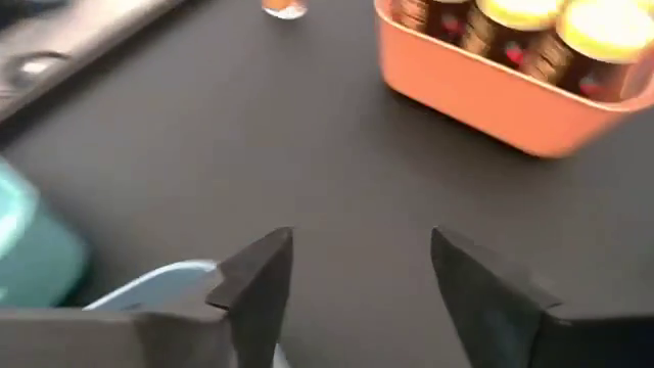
Q: Can you estimate how far the surface at [499, 166] is from the surface at [604, 238] (inches)?
A: 3.6 inches
Q: camera to the surface at [604, 238] distance pls
(Unit: inches)
A: 9.8 inches
Q: How much deeper does the surface at [461, 253] sit in the image than the surface at [223, 299] (inches)?
A: 0.9 inches
Q: What's the range from the camera to the surface at [429, 309] (inches)?
A: 9.0 inches
Q: Would you say the surface at [567, 121] sits under 4 inches away from the camera?
A: no
Q: What's the depth of the surface at [499, 166] in this frame (inches)?
A: 11.1 inches
Q: What distance is the surface at [221, 179] from the camera at (inches)?
A: 11.0 inches
